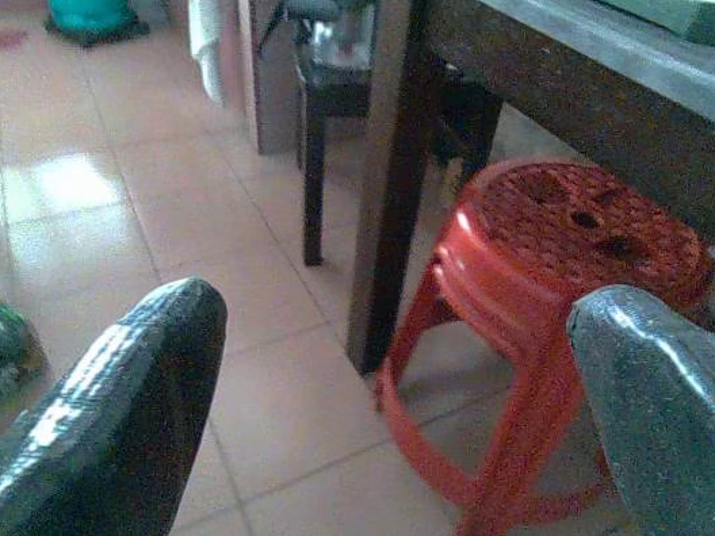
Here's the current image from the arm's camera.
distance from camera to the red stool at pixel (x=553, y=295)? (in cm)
51.3 centimeters
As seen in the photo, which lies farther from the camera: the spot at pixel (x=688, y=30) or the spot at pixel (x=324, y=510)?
the spot at pixel (x=324, y=510)
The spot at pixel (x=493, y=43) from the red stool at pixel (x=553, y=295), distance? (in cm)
23.0 centimeters
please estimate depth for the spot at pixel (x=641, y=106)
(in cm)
35.6 centimeters
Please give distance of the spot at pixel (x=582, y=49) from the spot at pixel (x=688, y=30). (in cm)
6.0 centimeters
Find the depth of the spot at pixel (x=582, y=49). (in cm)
36.2 centimeters
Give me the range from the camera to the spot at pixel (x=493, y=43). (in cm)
46.3 centimeters
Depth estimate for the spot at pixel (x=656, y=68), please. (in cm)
32.1 centimeters
